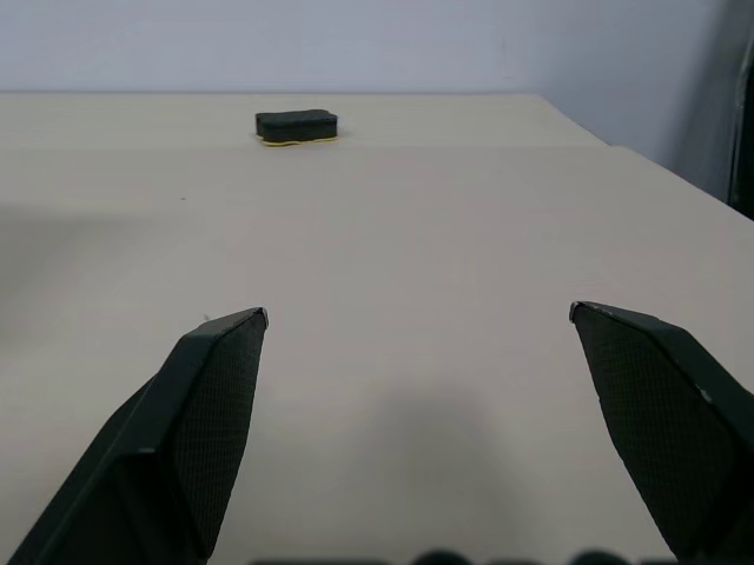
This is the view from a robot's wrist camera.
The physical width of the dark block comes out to 28 mm.
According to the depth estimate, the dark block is 402 mm from the camera.
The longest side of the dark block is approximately 72 mm.
